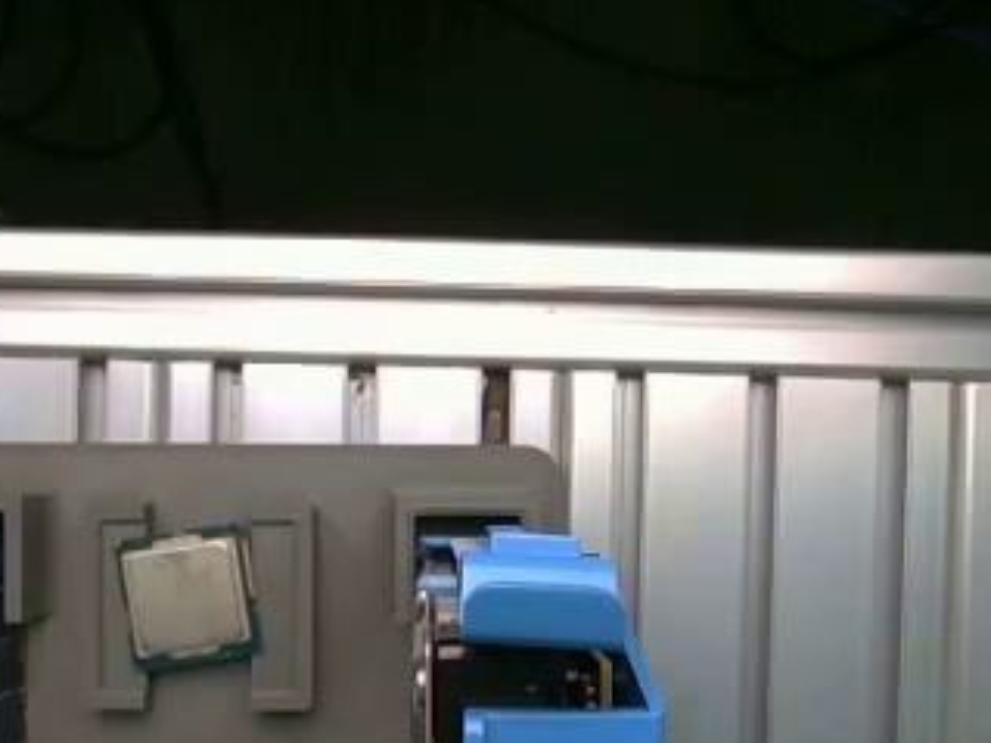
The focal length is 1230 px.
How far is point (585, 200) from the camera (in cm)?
118.5
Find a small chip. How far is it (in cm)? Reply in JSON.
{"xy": [191, 598], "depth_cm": 34.3}
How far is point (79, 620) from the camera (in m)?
0.352
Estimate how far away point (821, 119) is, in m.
1.188
